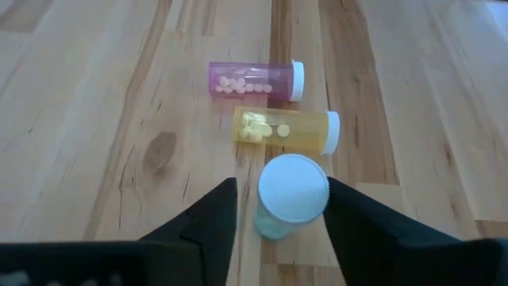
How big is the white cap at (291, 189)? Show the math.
Physical size: about 2.6 cm
Endpoints: (258, 189), (329, 189)
Size in pixels = 329 - 258 = 71 px
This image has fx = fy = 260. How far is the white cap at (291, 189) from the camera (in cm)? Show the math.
Distance = focal length * physical size / size in pixels = 260 * 2.6 / 71 = 9.5 cm
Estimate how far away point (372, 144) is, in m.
0.174
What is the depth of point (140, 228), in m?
0.137
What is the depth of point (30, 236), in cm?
13.1
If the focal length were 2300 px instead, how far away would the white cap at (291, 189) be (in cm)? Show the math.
Distance = focal length * physical size / size in pixels = 2300 * 2.6 / 71 = 84.2 cm
